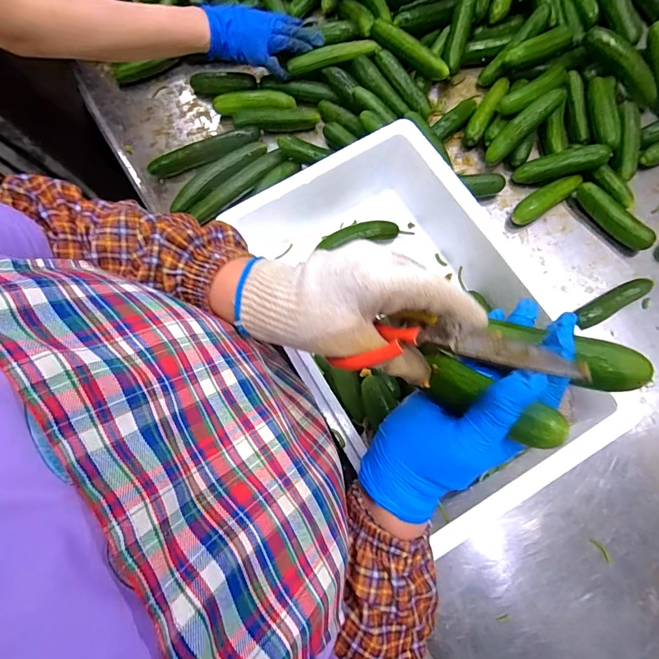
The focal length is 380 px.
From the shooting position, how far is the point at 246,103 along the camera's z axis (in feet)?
1.97

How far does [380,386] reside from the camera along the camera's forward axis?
0.41 meters

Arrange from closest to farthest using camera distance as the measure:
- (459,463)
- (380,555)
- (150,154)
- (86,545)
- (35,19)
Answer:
(86,545) < (459,463) < (380,555) < (35,19) < (150,154)

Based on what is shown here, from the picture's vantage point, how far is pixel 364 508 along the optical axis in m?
0.29

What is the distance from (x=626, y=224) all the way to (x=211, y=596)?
62.4 centimetres

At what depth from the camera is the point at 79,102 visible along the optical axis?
2.205 ft

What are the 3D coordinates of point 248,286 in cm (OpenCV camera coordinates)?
(-5.7, -3.0, 26.8)

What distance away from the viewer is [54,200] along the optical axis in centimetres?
29.2

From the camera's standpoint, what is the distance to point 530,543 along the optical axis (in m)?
0.45

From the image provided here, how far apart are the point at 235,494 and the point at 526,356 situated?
0.16m

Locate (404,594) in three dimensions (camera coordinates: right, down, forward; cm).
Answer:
(5.2, 18.4, 26.5)

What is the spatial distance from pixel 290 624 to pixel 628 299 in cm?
54.1

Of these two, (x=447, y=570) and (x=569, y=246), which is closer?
(x=447, y=570)

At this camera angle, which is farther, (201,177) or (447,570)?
(201,177)

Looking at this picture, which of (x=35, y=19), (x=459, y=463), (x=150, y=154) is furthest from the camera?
(x=150, y=154)

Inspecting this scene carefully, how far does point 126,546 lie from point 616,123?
2.279ft

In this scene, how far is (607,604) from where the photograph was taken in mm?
426

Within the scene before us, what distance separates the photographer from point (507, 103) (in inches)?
20.92

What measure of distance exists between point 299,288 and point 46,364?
14.0 cm

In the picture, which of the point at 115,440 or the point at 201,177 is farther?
the point at 201,177

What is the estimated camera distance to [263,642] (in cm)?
17.0

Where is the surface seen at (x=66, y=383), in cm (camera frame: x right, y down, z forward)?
(-12.2, 2.5, 17.7)

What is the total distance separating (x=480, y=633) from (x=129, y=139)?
0.84 meters
